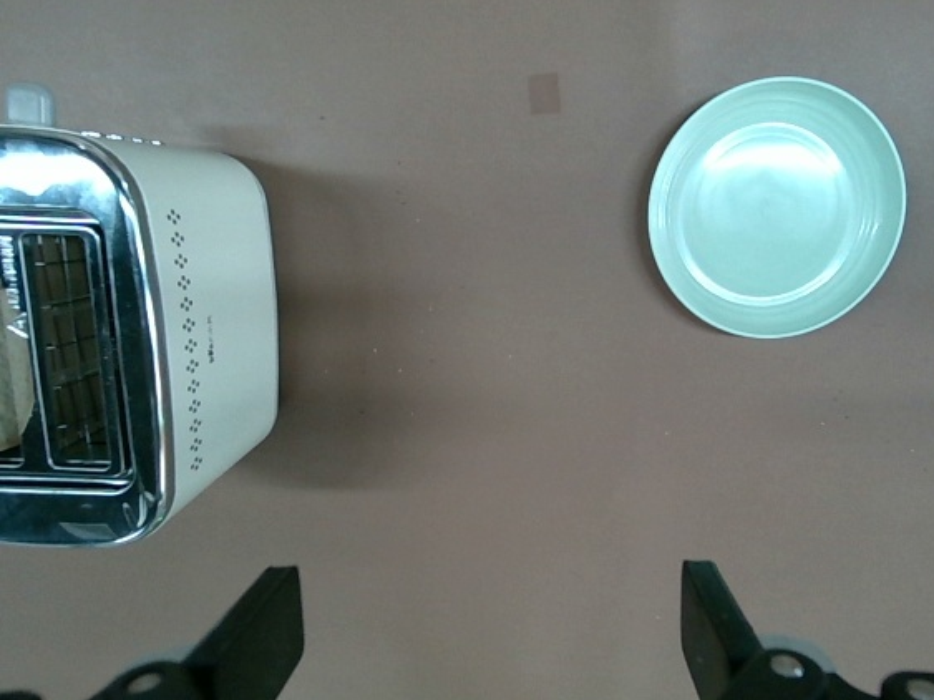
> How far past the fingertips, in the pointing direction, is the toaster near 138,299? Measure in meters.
Only counting the approach direction, the toaster near 138,299 is forward of the fingertip plane by 0.199 meters.
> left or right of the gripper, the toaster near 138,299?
In this image, the toaster near 138,299 sits on the gripper's left.
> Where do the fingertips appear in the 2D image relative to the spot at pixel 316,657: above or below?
In the 2D image, the fingertips are above the spot at pixel 316,657.
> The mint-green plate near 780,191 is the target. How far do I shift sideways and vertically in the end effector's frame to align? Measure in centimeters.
Aligning the claw with the mint-green plate near 780,191 in the end effector's frame takes 20.3 centimeters to the right and 14.5 centimeters up.
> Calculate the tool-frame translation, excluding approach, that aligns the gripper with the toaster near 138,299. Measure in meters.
The alignment correction needed for the toaster near 138,299 in the end effector's frame is 0.213 meters to the left and 0.065 meters up.
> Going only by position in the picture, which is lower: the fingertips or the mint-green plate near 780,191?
In the picture, the fingertips appear lower than the mint-green plate near 780,191.
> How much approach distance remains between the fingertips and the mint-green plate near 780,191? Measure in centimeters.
Depth-wise, along the approach, the mint-green plate near 780,191 lies in front of the fingers by 35.8 centimeters.
